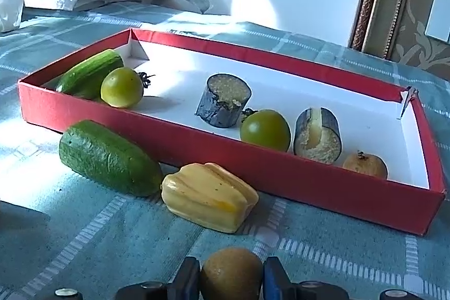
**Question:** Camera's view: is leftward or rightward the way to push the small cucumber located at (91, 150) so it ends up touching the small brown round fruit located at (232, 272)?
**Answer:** Rightward

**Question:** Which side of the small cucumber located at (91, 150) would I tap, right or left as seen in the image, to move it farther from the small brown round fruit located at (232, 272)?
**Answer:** Right

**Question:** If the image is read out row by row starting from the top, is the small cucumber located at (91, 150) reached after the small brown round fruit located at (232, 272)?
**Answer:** No

